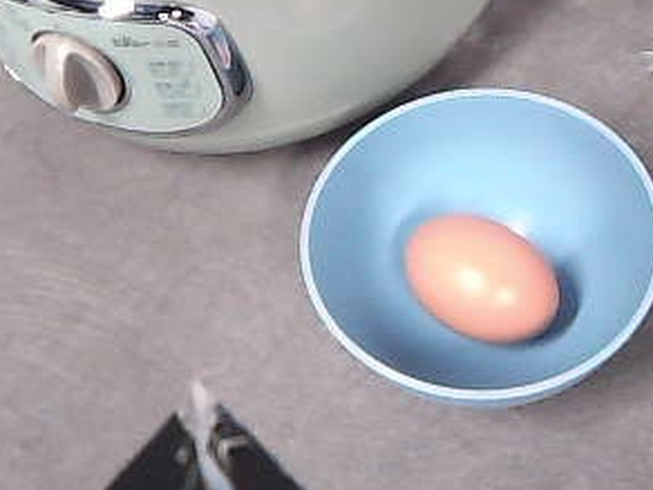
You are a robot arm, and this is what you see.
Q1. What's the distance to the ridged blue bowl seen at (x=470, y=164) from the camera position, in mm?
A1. 399 mm

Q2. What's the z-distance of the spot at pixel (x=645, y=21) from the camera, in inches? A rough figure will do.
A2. 18 in

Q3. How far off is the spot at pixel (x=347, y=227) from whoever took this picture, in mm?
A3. 384 mm

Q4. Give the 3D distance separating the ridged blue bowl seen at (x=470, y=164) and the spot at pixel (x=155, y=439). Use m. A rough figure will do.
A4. 0.30 m

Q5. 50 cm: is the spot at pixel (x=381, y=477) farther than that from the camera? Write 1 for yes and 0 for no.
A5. 0

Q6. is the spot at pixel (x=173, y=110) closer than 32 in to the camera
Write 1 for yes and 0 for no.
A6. 1

